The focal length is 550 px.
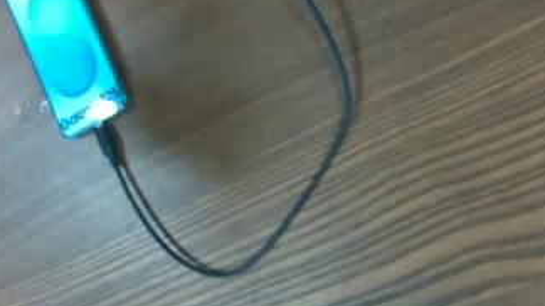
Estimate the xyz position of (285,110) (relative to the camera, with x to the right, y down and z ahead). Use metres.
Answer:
(0.010, -0.030, 0.384)

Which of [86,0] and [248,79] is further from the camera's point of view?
[86,0]

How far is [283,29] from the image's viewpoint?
0.381m

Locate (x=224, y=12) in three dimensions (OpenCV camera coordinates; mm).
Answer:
(-33, -100, 398)

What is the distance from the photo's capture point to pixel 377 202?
1.184ft

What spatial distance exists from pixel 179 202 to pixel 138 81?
0.098 metres

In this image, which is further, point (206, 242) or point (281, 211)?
point (206, 242)

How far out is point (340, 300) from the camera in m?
0.376

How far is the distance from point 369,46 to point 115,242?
253 mm

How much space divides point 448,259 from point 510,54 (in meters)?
0.136

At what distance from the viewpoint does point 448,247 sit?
13.53 inches

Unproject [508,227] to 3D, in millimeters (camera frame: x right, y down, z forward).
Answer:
(149, 47, 328)

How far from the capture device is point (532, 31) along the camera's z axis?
31.5 cm

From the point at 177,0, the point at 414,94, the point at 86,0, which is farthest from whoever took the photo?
the point at 86,0

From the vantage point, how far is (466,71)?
1.091 ft

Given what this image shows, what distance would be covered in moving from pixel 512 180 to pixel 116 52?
30.5 cm

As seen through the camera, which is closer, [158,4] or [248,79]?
[248,79]

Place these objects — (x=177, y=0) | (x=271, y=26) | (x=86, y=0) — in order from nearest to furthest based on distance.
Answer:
(x=271, y=26)
(x=177, y=0)
(x=86, y=0)

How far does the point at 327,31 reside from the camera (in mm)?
368

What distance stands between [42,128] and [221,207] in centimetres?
17.3

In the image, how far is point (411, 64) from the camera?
13.63 inches

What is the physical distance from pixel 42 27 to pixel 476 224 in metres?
0.362

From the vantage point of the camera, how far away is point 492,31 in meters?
0.325
